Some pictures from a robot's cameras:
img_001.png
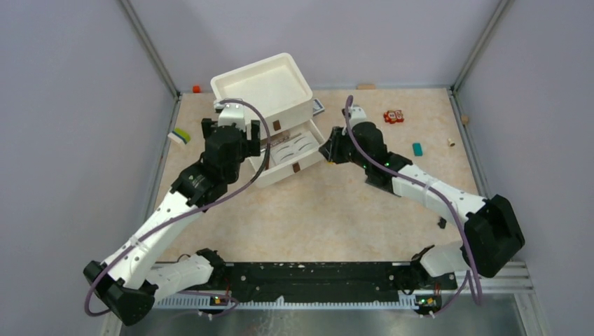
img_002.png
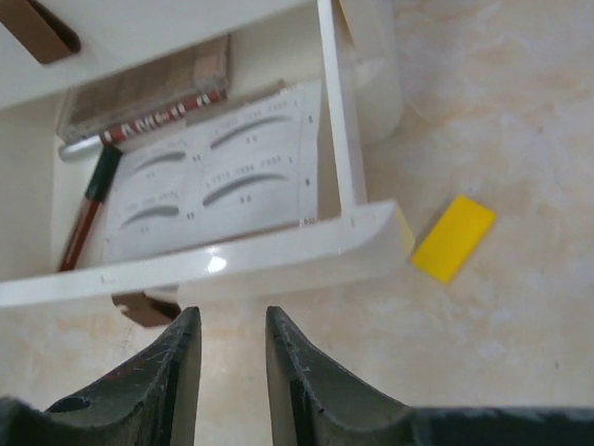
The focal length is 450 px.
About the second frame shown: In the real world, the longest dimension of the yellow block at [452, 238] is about 52 mm.
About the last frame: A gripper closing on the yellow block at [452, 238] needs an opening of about 28 mm.
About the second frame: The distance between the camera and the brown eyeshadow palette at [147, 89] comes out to 289 mm.
